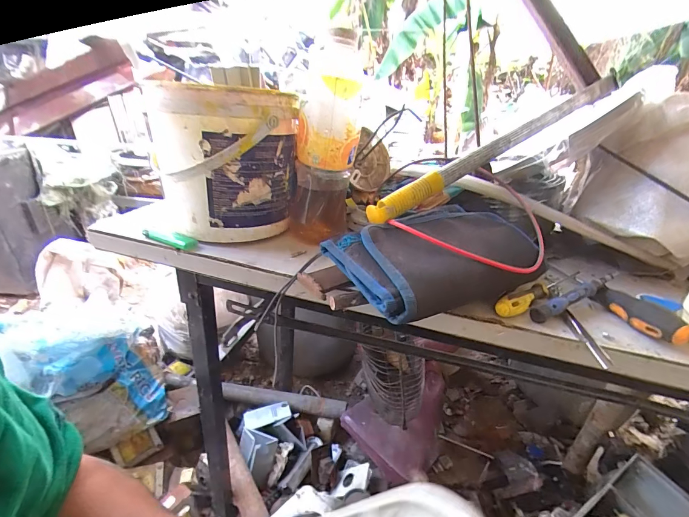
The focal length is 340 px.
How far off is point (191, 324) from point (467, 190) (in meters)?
0.46

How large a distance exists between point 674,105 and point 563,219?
19.5 cm

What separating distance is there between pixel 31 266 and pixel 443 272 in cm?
191.8

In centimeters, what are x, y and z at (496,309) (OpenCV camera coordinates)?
(16.3, 5.5, 36.2)

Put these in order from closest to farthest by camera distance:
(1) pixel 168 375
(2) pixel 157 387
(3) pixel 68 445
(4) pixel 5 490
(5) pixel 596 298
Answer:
1. (4) pixel 5 490
2. (3) pixel 68 445
3. (5) pixel 596 298
4. (2) pixel 157 387
5. (1) pixel 168 375

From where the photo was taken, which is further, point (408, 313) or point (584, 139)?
point (584, 139)

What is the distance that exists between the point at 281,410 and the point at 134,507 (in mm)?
637

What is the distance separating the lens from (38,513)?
0.26 meters

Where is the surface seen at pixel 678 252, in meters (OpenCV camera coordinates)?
(0.407, -0.007, 0.413)

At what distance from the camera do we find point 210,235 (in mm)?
441

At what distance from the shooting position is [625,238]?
454 millimetres

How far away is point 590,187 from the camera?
1.618 ft

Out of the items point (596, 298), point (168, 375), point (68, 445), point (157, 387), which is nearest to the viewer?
point (68, 445)

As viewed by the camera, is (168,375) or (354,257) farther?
(168,375)

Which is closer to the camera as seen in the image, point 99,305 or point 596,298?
point 596,298

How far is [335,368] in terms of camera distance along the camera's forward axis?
1295 mm

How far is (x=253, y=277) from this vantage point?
0.42 m

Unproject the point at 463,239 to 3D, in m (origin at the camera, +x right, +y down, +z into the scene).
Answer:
(0.135, -0.022, 0.383)

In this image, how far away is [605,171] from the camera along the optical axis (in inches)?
19.10

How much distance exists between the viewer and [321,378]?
1.30 metres

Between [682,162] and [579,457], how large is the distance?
31.85 inches

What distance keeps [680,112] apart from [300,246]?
1.699 feet

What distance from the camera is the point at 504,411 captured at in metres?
1.15
